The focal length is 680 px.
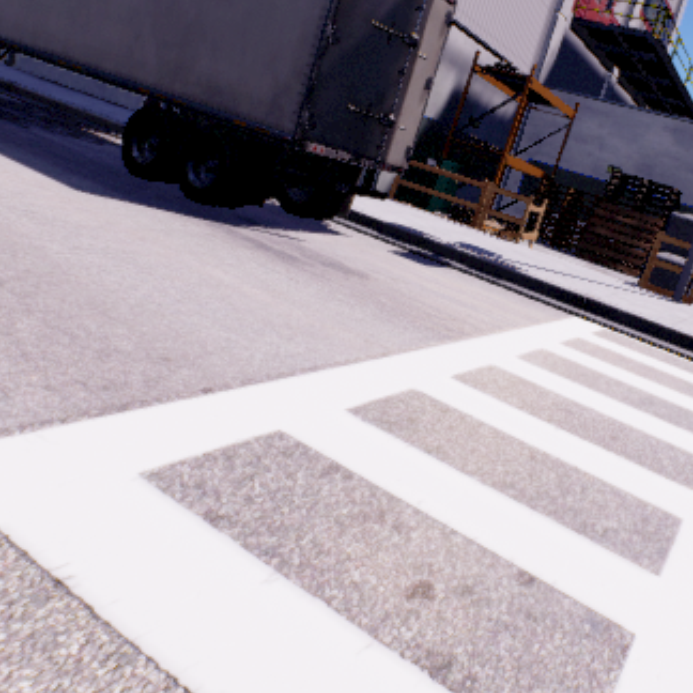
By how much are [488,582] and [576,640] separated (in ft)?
1.27

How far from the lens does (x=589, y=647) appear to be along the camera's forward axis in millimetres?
2557

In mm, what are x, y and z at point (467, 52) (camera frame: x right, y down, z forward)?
(3436, -8345, 18291)

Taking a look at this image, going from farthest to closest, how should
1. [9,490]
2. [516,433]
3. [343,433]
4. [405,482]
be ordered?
[516,433], [343,433], [405,482], [9,490]

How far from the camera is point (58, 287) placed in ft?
15.8

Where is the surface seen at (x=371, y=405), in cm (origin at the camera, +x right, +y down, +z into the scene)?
(18, 34, 427)

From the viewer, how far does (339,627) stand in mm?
2365

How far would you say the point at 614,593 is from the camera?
2936mm

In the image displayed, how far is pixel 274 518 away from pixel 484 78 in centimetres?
1897

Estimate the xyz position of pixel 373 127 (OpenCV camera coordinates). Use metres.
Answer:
(0.38, -2.96, 8.97)

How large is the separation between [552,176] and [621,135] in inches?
102

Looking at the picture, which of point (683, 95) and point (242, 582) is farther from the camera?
point (683, 95)

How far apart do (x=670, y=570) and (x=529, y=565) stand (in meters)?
0.82

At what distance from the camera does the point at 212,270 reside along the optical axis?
6.38 meters

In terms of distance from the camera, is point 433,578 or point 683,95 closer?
point 433,578

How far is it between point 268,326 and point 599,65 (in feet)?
89.5

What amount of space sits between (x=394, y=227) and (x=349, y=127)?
3.09 metres

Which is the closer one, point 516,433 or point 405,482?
point 405,482

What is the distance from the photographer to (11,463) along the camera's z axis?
2812 mm

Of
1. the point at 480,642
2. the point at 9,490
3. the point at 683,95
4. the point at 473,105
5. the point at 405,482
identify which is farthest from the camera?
the point at 683,95

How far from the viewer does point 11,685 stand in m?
1.92

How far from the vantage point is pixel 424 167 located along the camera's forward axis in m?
17.0

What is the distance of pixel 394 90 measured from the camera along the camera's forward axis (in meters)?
8.87
